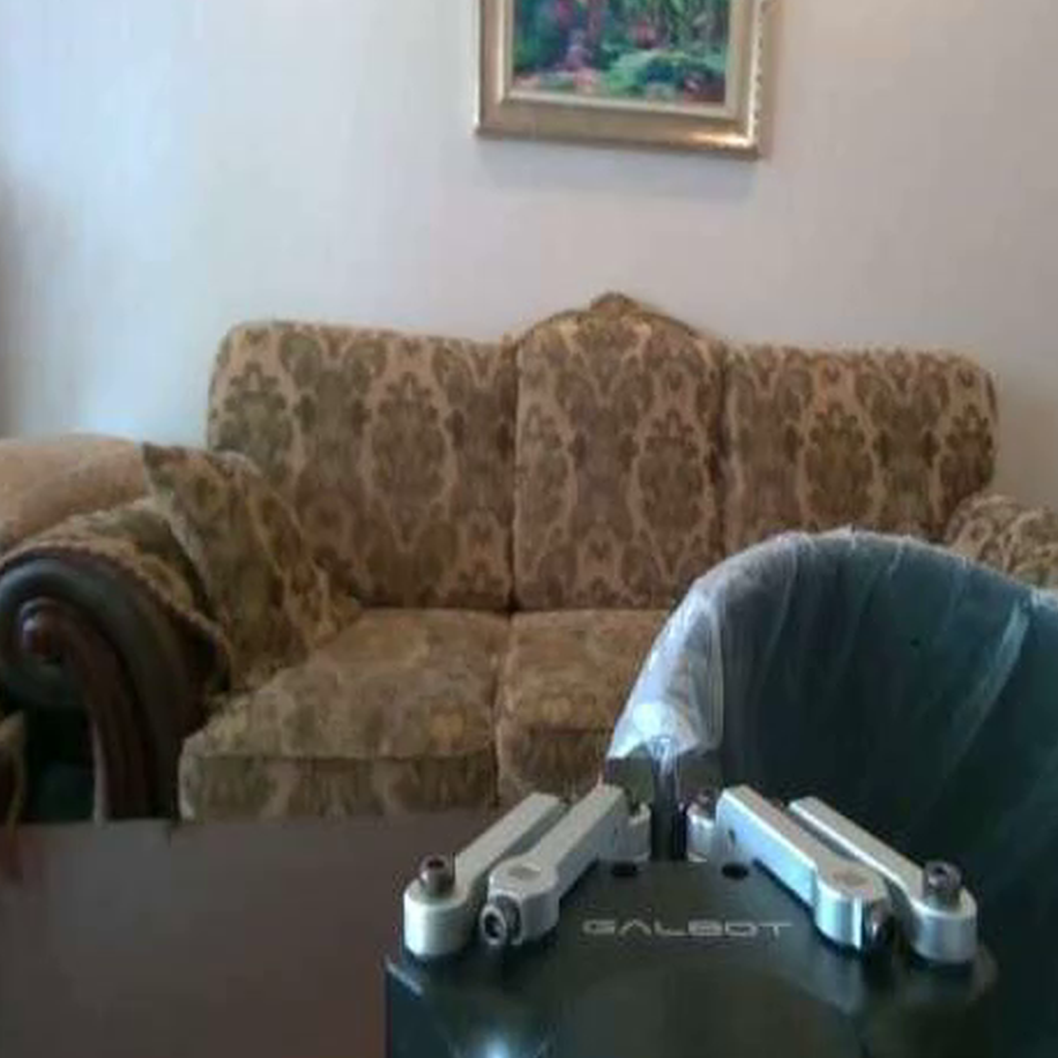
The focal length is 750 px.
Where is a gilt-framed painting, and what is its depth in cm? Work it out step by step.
Pixel: (643, 56)
Edges: (481, 61), (763, 61)
Apparent size = 763 - 481 = 282 px
Real size ≈ 78.7 cm
Depth = focal length · real size / apparent size = 750 · 78.7 / 282 = 209.3 cm
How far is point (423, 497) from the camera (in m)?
1.833
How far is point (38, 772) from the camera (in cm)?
131.9
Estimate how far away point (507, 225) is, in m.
2.119
